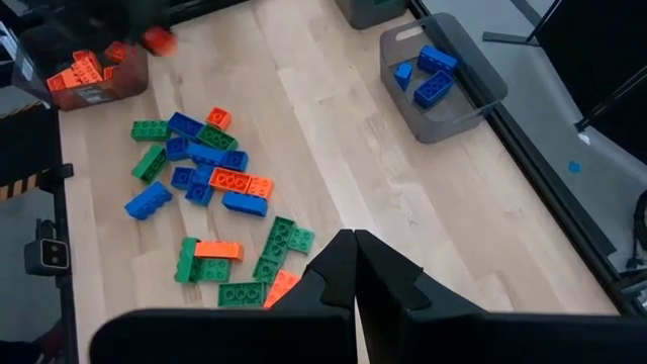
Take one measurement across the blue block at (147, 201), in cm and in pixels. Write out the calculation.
Physical size ≈ 6.3 cm
Edge pixels: (131, 215), (165, 188)
Size in pixels = sqrt((165 - 131)^2 + (215 - 188)^2) = 43 px
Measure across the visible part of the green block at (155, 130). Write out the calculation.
Physical size ≈ 7.0 cm
Edge pixels: (131, 130), (170, 130)
Size in pixels = 170 - 131 = 39 px
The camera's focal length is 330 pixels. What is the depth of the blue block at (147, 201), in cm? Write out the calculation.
Distance from the camera = focal length * physical size / size in pixels = 330 * 6.3 / 43 = 48.3 cm
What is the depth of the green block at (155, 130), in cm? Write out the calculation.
Distance from the camera = focal length * physical size / size in pixels = 330 * 7.0 / 39 = 59.2 cm
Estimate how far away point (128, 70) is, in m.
0.578
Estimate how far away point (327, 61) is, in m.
0.632
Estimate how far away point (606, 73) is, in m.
1.300
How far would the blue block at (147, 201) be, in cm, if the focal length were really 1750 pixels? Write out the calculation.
Distance from the camera = focal length * physical size / size in pixels = 1750 * 6.3 / 43 = 256.4 cm
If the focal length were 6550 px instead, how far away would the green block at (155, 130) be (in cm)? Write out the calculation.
Distance from the camera = focal length * physical size / size in pixels = 6550 * 7.0 / 39 = 1175.6 cm
